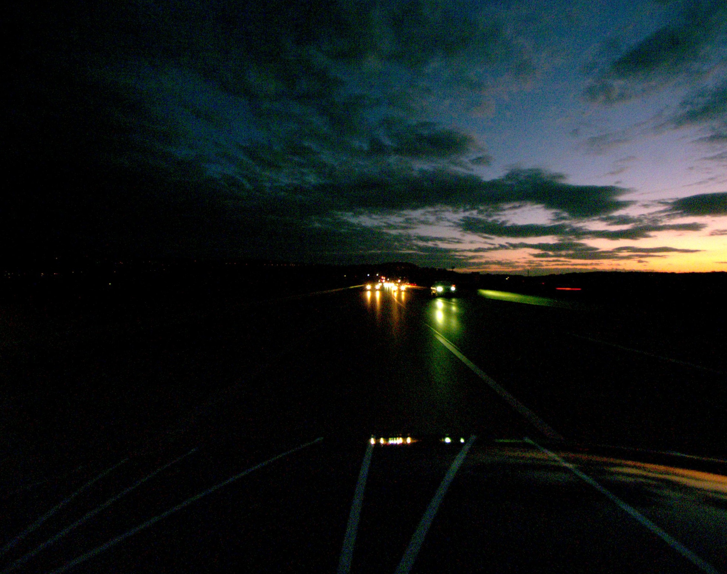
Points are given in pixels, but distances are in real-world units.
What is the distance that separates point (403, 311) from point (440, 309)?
258 cm

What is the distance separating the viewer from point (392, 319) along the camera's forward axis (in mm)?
13292

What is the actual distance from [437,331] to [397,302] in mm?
14118

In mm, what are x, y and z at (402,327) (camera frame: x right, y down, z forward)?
(1466, 1486, 10760)

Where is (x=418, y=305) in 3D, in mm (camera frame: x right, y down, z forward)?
(3910, 1274, 20422)

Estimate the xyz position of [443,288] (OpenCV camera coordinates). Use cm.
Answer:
(904, 22, 3300)

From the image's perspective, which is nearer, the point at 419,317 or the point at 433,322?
the point at 433,322

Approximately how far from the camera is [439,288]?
33024 mm

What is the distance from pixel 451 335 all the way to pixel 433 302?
44.9ft

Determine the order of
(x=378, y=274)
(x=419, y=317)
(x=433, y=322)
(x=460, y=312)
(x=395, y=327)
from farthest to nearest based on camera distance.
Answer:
(x=378, y=274) → (x=460, y=312) → (x=419, y=317) → (x=433, y=322) → (x=395, y=327)

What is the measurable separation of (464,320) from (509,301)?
11.3m

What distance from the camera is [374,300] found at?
26760mm

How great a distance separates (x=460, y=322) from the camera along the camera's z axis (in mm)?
11586

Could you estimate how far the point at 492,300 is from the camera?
22681 mm

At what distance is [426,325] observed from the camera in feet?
36.3

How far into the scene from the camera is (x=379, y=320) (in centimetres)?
1322

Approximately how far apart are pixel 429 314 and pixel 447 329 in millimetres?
4721

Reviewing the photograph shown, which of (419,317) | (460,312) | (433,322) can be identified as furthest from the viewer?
(460,312)

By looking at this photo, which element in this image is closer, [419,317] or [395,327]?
[395,327]

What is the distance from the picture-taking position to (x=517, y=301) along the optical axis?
66.1 ft

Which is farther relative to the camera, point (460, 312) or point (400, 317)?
point (460, 312)

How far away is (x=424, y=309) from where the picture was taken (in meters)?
17.0

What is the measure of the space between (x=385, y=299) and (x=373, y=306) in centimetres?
626
